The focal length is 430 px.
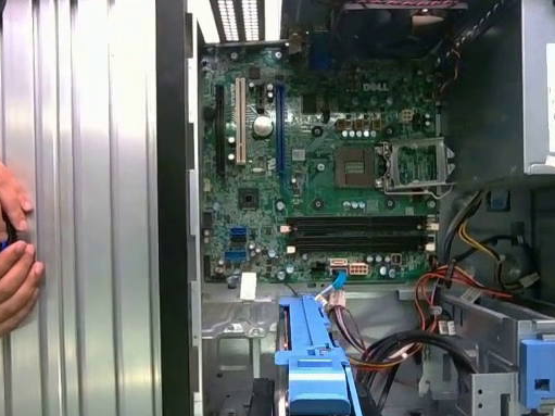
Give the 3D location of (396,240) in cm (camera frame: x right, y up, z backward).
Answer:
(12.3, -3.4, -44.0)

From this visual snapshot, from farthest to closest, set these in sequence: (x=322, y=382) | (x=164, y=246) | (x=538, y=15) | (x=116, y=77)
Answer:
1. (x=116, y=77)
2. (x=538, y=15)
3. (x=164, y=246)
4. (x=322, y=382)

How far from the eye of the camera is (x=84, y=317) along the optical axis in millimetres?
457

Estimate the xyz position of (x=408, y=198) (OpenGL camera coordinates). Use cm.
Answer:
(13.7, 1.0, -44.8)

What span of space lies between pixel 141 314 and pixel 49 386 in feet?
0.417

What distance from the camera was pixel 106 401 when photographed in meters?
0.452

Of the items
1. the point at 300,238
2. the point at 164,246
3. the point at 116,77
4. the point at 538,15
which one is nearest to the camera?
the point at 164,246

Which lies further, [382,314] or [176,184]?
[382,314]

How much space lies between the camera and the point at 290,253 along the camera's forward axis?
1.447 feet

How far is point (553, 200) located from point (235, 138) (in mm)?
324

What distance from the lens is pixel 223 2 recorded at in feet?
1.205

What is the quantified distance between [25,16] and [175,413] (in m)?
0.440

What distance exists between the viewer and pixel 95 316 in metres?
0.456

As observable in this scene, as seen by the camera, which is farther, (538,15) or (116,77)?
(116,77)

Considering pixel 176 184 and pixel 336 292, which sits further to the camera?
pixel 336 292

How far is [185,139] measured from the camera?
0.954 ft

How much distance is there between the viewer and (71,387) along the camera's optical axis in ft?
1.480

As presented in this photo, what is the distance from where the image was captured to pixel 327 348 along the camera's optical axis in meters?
0.159

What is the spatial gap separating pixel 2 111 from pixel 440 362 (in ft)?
1.709

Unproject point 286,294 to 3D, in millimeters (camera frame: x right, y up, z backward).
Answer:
(9, -91, -445)

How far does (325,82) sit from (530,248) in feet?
0.919

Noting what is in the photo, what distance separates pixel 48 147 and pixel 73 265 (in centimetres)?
13.0

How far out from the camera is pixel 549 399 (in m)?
0.293
